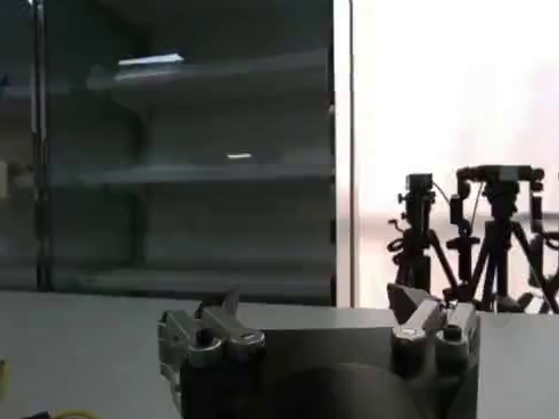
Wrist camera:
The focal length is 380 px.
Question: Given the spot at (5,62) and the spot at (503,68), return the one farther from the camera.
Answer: The spot at (5,62).

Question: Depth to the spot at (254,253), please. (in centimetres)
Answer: 156cm.

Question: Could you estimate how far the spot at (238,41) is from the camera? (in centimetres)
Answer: 162cm.

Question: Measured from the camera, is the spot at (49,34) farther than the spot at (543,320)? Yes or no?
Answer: Yes.

